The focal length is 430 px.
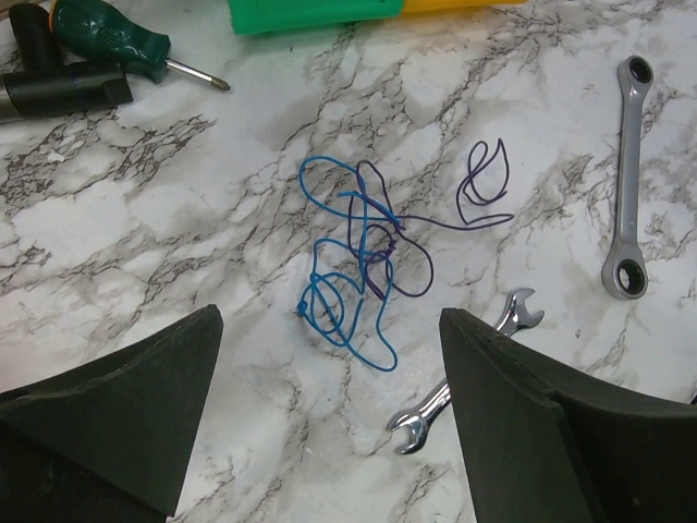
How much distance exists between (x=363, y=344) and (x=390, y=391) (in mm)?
34

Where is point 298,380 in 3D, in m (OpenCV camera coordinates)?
(-0.032, 0.069, 0.257)

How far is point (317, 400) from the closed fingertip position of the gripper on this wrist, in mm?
126

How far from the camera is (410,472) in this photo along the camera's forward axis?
265 mm

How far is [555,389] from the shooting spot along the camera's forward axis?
0.252ft

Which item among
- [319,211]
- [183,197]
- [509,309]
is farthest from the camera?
[509,309]

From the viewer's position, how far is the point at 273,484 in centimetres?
24.1

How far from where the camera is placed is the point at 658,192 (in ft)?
1.235

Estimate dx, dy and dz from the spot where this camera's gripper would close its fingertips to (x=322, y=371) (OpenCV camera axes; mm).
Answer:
(-11, 45, 113)

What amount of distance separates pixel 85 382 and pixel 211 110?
23.2 centimetres

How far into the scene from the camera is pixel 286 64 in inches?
11.62

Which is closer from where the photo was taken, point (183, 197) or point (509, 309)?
point (183, 197)

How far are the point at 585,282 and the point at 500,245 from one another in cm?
8.0

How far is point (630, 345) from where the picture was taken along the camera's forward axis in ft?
1.094

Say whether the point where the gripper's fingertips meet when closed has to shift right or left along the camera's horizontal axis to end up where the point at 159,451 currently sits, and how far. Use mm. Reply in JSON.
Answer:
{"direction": "left", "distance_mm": 38}

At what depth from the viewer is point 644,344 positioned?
338mm

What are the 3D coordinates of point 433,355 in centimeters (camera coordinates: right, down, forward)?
(5.5, 5.9, 28.5)

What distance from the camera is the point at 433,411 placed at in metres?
0.275

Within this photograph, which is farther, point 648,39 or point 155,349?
point 648,39

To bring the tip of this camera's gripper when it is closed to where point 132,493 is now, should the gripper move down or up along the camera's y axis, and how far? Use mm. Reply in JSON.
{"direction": "down", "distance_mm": 28}

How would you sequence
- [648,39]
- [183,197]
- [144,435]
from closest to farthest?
[144,435], [183,197], [648,39]

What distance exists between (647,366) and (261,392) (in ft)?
0.984

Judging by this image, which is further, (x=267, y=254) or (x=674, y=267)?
(x=674, y=267)

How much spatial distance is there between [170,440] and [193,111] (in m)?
0.225

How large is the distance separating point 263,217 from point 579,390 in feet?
0.732

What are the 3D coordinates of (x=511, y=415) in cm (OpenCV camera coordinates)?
(3.3, 3.1, 8.8)

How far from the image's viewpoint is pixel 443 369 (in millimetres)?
284
